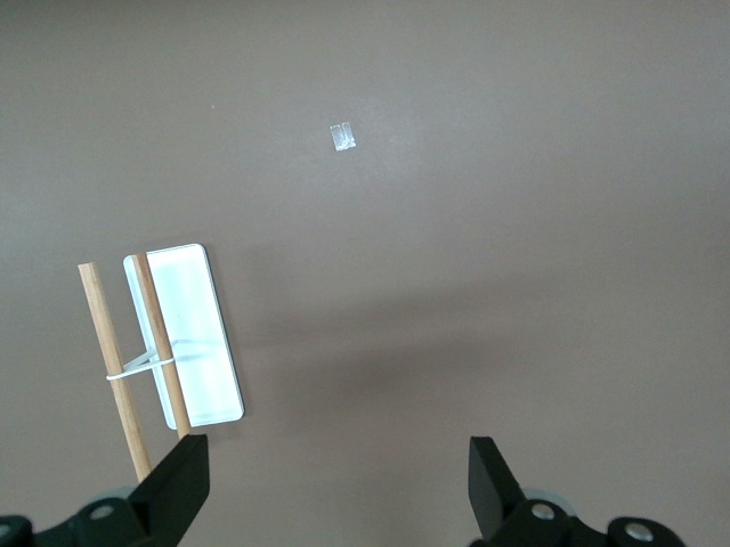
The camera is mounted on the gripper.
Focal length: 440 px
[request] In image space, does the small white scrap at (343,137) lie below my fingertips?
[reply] No.
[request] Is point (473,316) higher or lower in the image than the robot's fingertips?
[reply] Higher.
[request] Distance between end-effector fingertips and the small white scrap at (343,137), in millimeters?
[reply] 436 millimeters.
